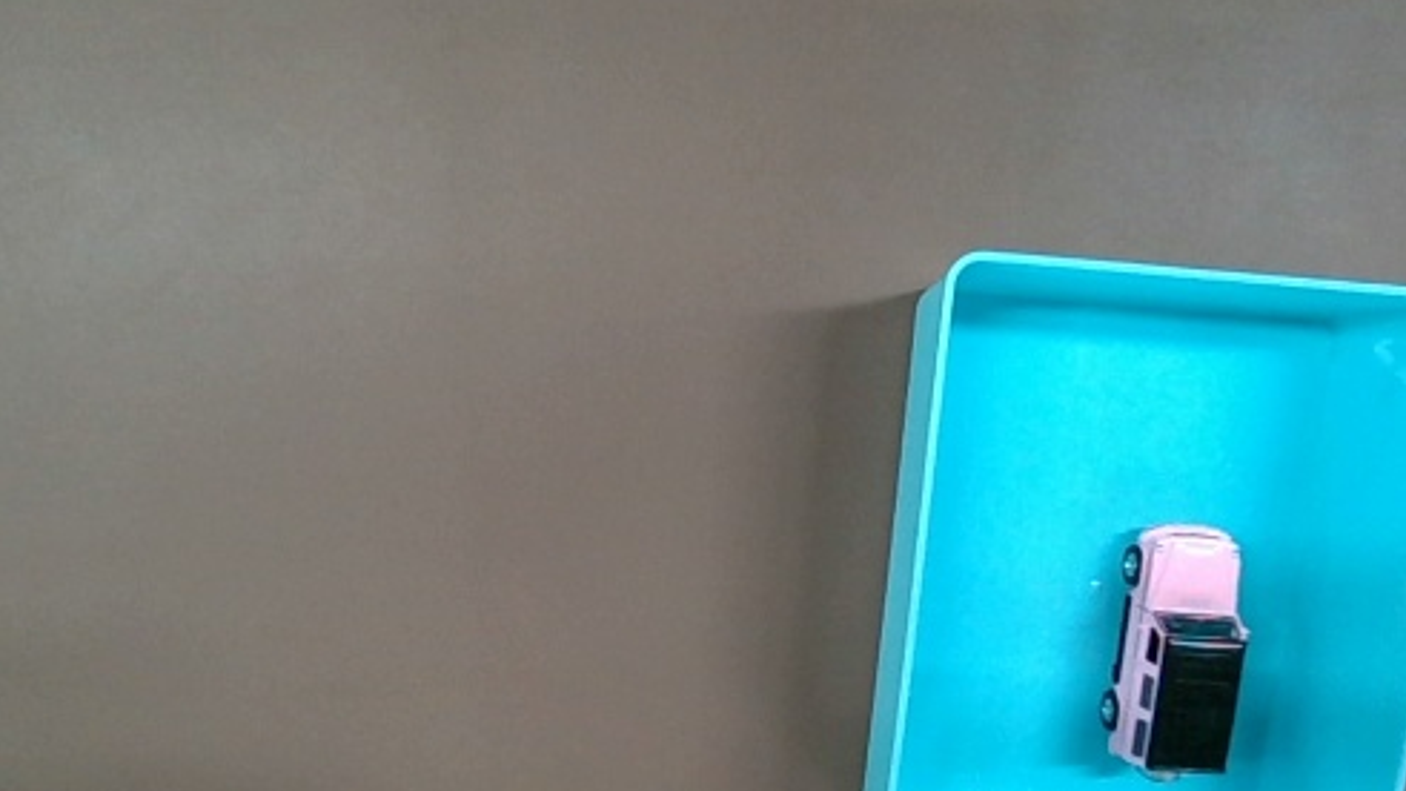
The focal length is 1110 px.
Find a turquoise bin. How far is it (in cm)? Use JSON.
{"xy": [1095, 399], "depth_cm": 55.7}
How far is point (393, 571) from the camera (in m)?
0.566
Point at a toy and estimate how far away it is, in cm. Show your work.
Location: (1172, 700)
Edges: (1159, 777), (1195, 525)
Apparent size = √((1195 - 1159)² + (777 - 525)²) = 255 px
Real size ≈ 12.7 cm
Distance from the camera = focal length × real size / apparent size = 1110 × 12.7 / 255 = 55.3 cm
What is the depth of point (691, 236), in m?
0.540
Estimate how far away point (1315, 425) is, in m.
0.560
